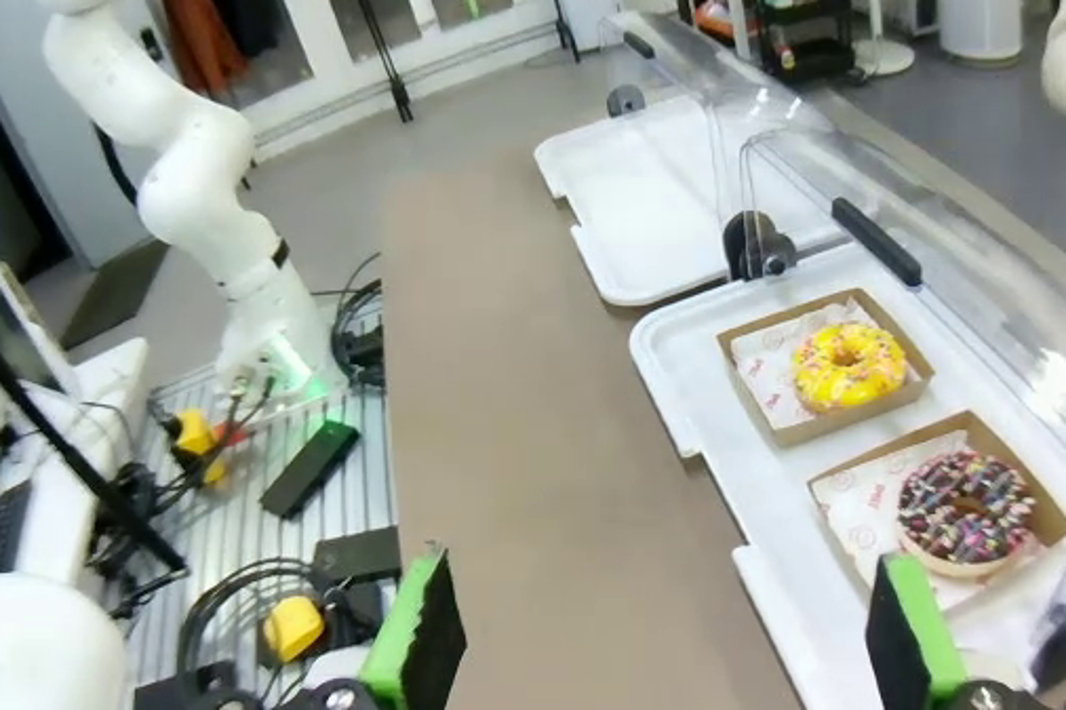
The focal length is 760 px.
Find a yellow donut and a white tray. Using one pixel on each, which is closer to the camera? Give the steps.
Yellow donut: pixel (850, 365), depth: about 59.9 cm
White tray: pixel (812, 609), depth: about 47.0 cm
Depths: 47.0 < 59.9
Closer to the camera: white tray
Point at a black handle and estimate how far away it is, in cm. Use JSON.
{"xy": [850, 218], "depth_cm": 45.5}
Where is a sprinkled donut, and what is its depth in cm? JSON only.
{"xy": [968, 504], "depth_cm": 46.2}
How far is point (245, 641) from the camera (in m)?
0.724
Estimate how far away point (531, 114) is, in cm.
335.7
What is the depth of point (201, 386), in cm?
111.1
